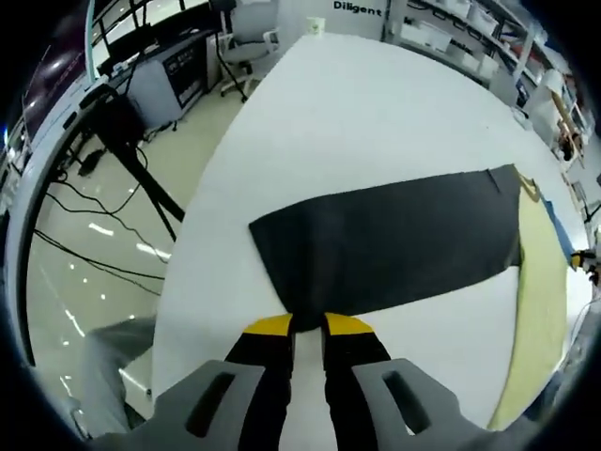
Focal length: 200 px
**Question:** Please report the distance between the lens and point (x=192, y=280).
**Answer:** 137 mm

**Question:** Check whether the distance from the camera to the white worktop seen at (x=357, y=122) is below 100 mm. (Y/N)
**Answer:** N

